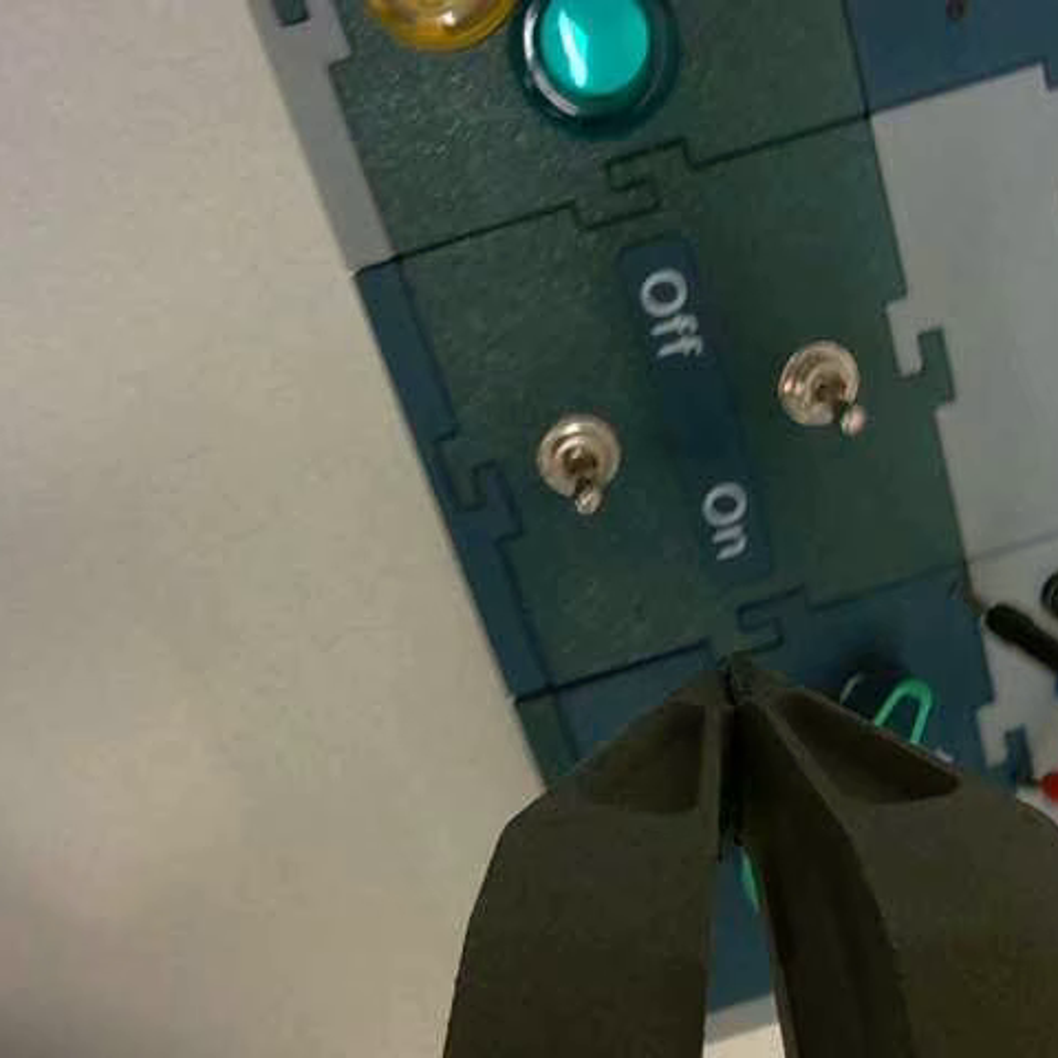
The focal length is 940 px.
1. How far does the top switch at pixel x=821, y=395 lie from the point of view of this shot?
Around 200 mm.
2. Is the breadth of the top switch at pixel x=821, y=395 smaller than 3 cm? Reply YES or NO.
YES
